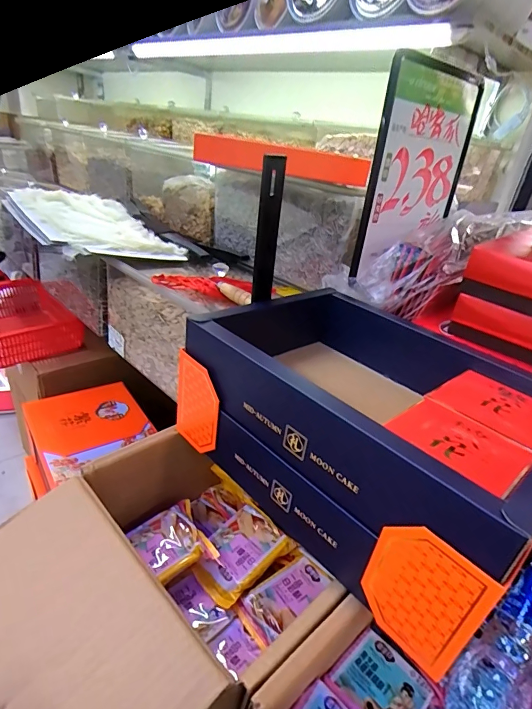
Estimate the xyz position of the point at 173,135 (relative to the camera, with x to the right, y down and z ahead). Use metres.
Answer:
(-0.333, -0.783, 1.481)

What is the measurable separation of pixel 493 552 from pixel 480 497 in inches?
1.34

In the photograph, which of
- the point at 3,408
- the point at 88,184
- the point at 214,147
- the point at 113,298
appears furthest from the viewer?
the point at 3,408

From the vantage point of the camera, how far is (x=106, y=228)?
875 millimetres

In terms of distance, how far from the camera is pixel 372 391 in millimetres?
551

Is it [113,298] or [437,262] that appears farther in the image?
[113,298]

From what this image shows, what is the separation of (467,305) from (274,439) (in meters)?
0.316

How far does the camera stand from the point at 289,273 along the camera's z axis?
81.2 cm

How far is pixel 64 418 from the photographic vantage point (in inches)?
39.18

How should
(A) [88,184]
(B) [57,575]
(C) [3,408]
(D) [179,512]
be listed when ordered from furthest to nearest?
(C) [3,408] > (A) [88,184] > (D) [179,512] > (B) [57,575]

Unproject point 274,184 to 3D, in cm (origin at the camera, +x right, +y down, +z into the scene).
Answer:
(0.9, -19.4, 47.3)

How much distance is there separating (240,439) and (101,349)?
0.912 m

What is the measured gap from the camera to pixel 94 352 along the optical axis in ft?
3.917

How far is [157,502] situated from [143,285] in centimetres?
38.5

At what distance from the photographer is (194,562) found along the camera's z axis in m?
0.497

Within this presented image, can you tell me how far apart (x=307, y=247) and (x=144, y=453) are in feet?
1.536

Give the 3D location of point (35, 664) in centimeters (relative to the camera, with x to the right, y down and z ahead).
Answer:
(-17.8, 23.9, 30.5)

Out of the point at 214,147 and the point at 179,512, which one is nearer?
the point at 179,512

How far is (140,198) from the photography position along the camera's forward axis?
1150mm

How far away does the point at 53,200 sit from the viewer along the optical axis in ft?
2.976

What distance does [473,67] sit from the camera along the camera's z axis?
88.3 centimetres

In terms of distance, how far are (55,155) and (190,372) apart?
1.411m

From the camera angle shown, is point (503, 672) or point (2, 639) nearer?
point (2, 639)
